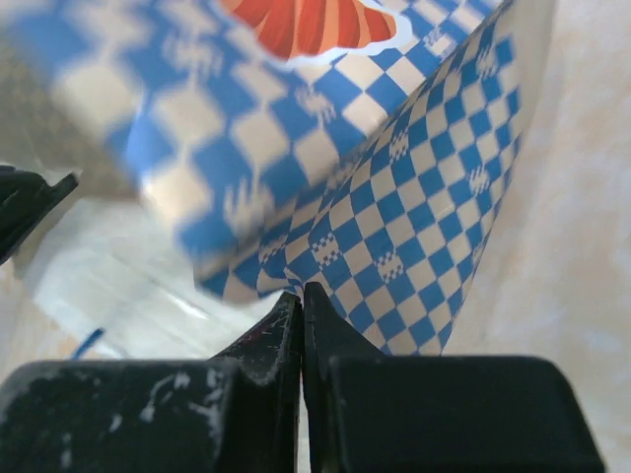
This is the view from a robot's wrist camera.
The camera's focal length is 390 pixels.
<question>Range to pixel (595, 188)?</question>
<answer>It's about 0.278 m away.</answer>
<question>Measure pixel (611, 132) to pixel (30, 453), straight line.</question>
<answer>Just about 0.372 m.</answer>
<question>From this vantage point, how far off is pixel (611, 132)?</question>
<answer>Depth: 0.290 m.</answer>
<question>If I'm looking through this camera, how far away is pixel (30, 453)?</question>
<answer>I'd say 0.029 m.</answer>
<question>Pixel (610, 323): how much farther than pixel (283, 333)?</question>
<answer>The gap is 0.149 m.</answer>
